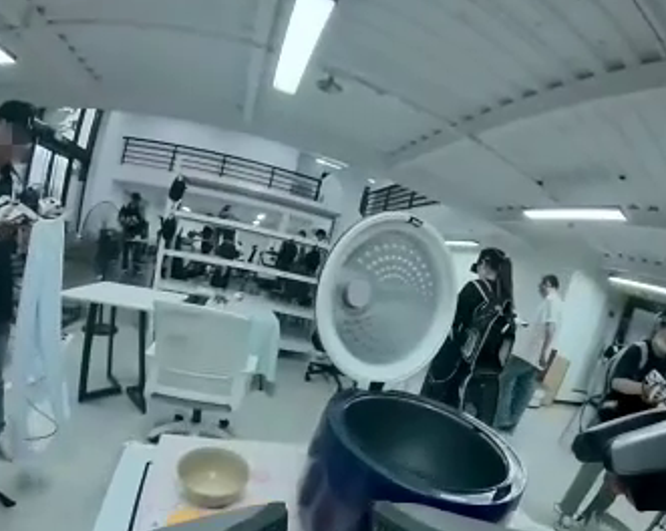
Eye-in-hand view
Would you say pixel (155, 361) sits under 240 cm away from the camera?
Yep.
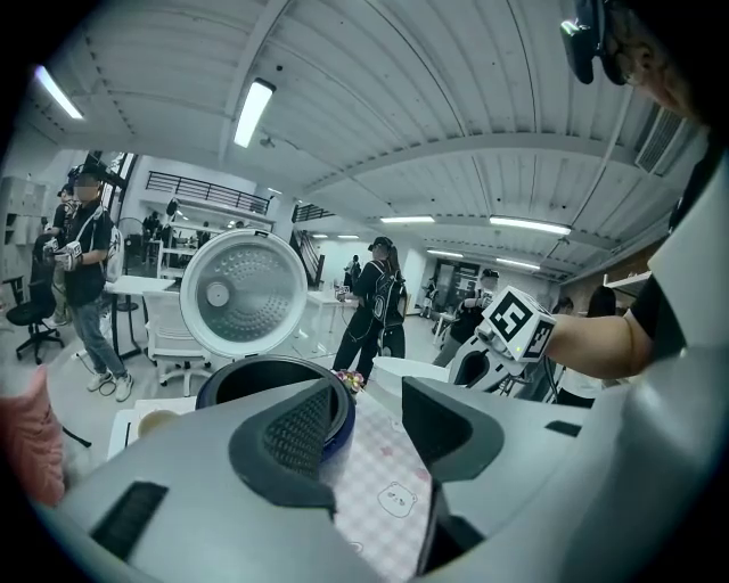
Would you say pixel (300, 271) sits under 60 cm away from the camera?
Yep.
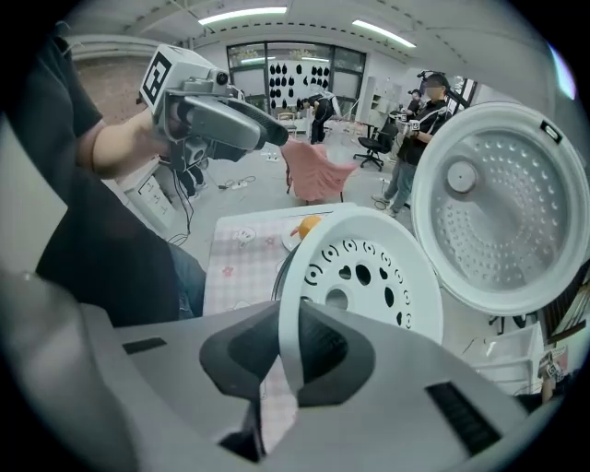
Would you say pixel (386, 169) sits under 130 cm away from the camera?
Nope.
